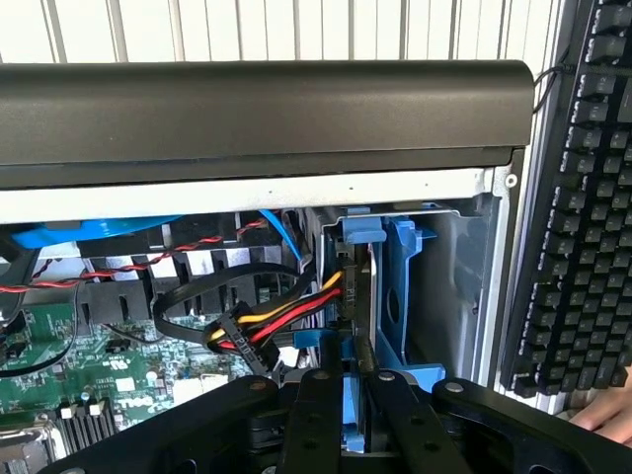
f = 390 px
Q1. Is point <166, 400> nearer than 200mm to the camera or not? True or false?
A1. false

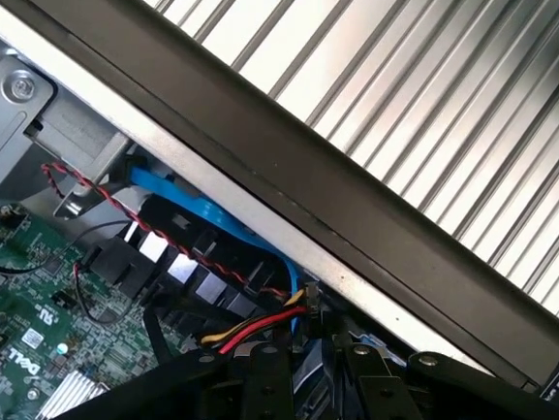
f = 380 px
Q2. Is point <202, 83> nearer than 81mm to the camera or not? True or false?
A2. false

